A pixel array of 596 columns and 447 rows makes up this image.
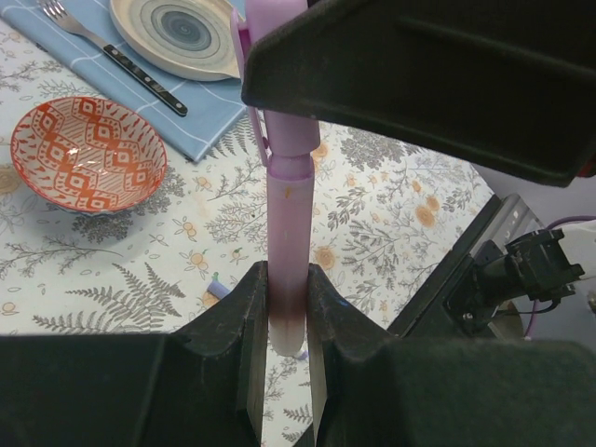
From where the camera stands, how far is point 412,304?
1.580 feet

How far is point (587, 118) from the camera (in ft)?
0.257

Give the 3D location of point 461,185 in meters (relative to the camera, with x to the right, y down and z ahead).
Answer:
(0.314, -0.076, 0.668)

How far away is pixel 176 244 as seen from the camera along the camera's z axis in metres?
0.366

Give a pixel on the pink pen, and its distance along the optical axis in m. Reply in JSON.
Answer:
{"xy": [288, 233], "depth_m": 0.110}

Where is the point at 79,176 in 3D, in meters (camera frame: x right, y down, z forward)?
(-0.199, -0.047, 0.341)

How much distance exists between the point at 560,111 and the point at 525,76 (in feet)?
0.037

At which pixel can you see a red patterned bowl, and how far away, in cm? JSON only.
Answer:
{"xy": [88, 153], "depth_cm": 35.0}

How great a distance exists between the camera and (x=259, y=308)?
0.096 metres

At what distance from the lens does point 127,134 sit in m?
0.355

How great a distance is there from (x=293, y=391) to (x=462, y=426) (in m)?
0.358

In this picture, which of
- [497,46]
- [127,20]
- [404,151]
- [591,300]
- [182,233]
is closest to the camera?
[497,46]

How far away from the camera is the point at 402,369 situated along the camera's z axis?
32mm

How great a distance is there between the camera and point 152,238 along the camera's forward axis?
35.7cm

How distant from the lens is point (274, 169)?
0.101m

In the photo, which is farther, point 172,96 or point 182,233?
point 172,96

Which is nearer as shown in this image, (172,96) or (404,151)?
(172,96)

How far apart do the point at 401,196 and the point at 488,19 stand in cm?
51.4

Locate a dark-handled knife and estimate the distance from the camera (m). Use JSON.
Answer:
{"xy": [144, 78], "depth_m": 0.422}

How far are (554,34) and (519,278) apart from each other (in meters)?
0.497
